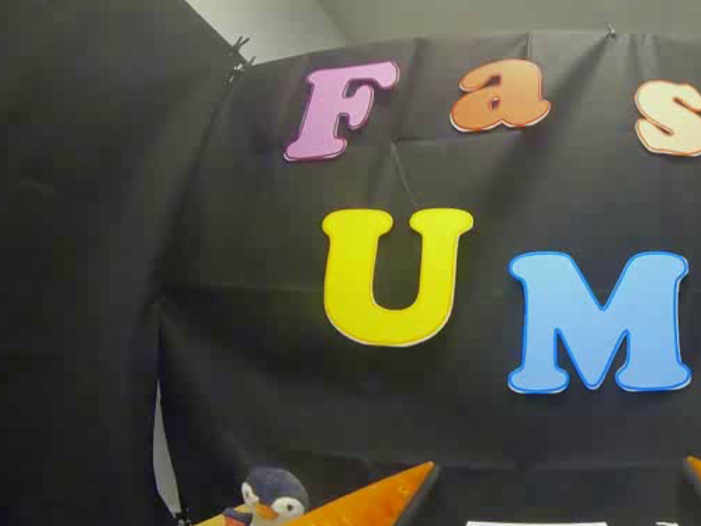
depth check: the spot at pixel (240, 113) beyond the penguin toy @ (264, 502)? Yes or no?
Yes.
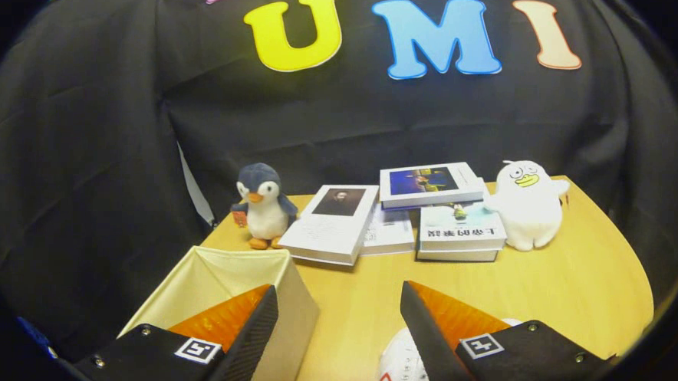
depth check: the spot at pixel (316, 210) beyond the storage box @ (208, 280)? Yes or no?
Yes.
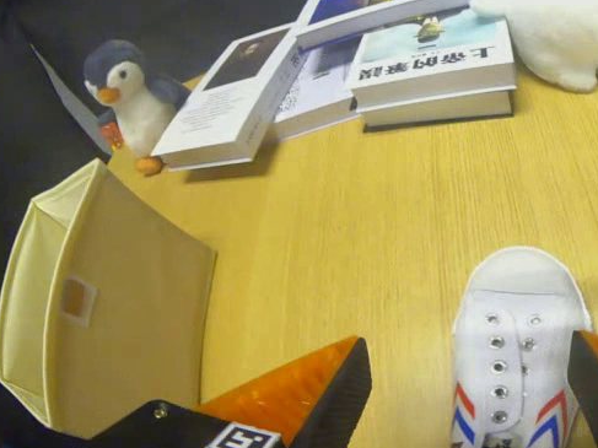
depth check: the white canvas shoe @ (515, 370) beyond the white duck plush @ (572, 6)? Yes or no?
No.
